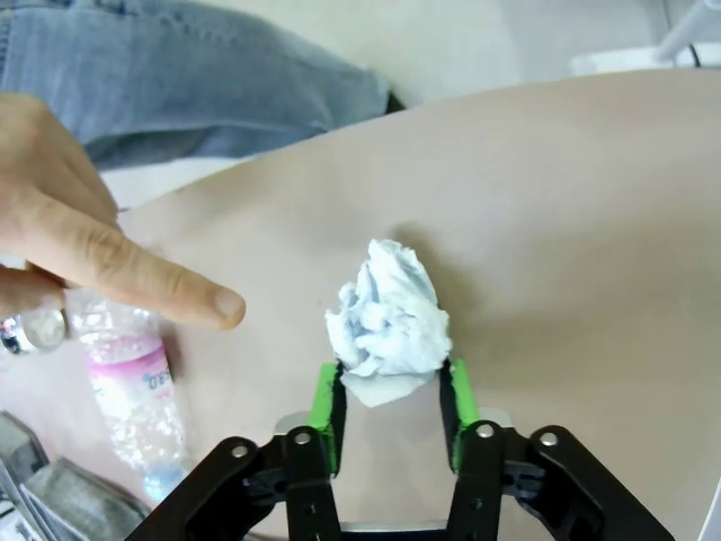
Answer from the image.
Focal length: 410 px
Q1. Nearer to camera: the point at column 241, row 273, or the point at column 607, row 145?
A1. point at column 607, row 145

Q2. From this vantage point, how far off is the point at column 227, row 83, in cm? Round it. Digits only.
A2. 47

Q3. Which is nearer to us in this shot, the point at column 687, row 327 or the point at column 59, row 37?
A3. point at column 687, row 327

